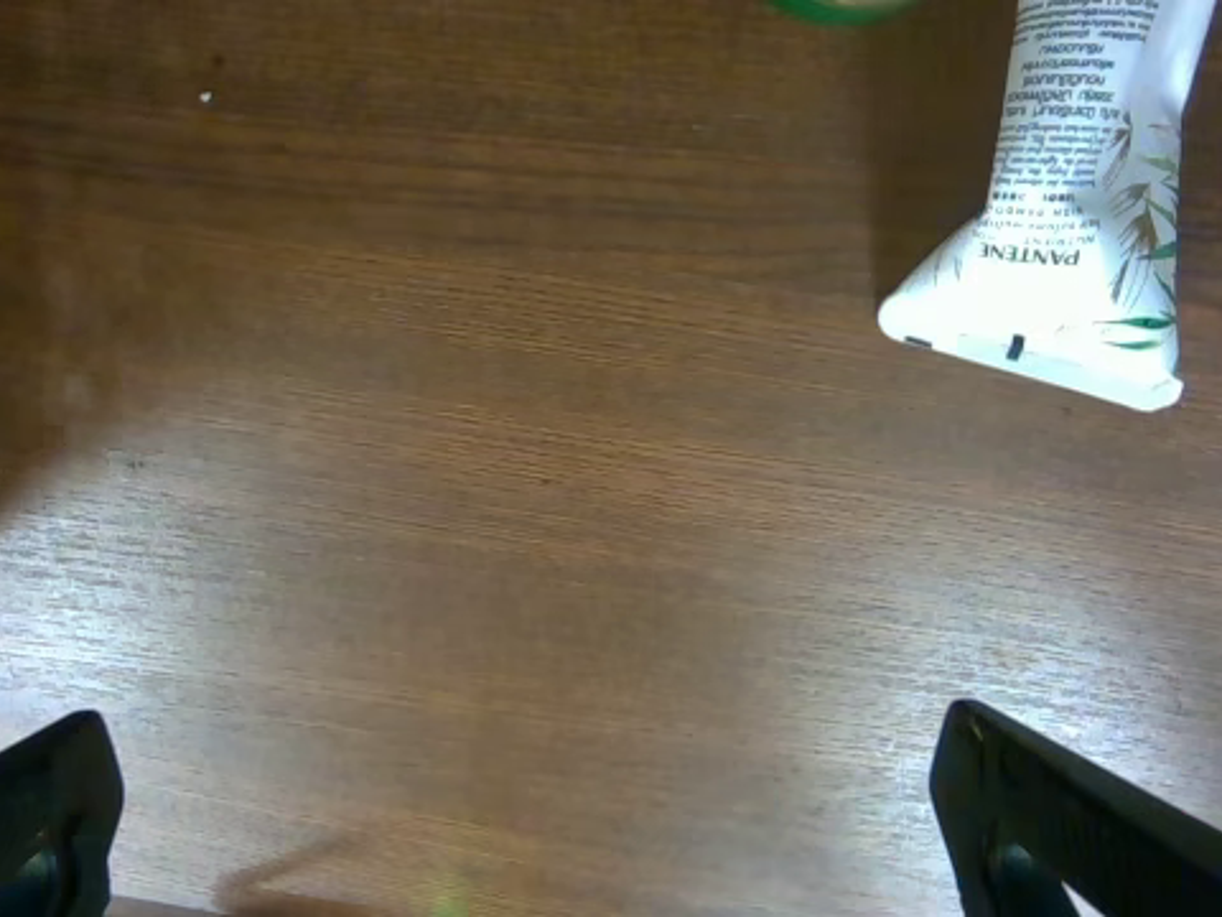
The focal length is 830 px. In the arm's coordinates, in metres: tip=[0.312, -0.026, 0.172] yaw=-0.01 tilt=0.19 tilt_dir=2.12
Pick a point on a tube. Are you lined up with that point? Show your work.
Tube: at (1042, 294)
Spot straight below the gripper: (585, 400)
Gap right in the picture: about 0.115 m
Gap up in the picture: about 0.041 m
Picture right, in the arm's axes = (cos(yaw), sin(yaw)) = (cos(-0.01), sin(-0.01)) = (1.000, -0.010)
Picture up, in the arm's axes = (-sin(yaw), cos(yaw)) = (0.010, 1.000)
Move = gap right * picture right + gap up * picture up = 0.115 * (1.000, -0.010) + 0.041 * (0.010, 1.000) = (0.115, 0.040) m
Goal = tip + move = (0.312, -0.026) + (0.115, 0.040) = (0.427, 0.014) m
Length of the move = sqrt(0.115^2 + 0.040^2) = 0.122 m
Lined up (within 0.02 m)? 0.122 >= 0.02, so no
